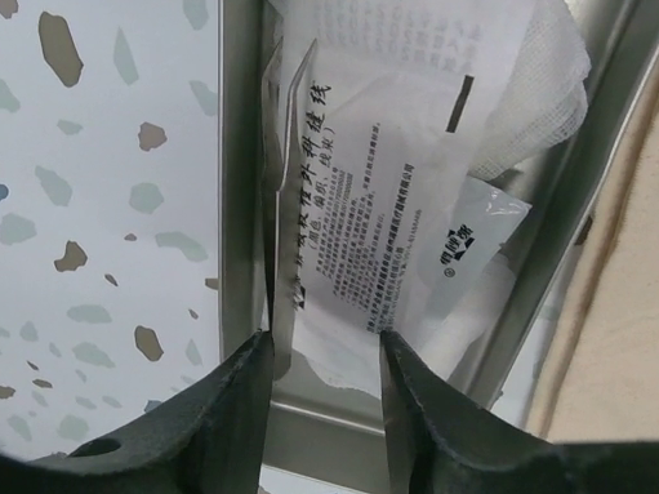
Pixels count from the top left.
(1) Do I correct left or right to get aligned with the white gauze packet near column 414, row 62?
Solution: Right
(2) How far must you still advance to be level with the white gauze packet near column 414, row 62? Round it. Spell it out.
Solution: Three centimetres
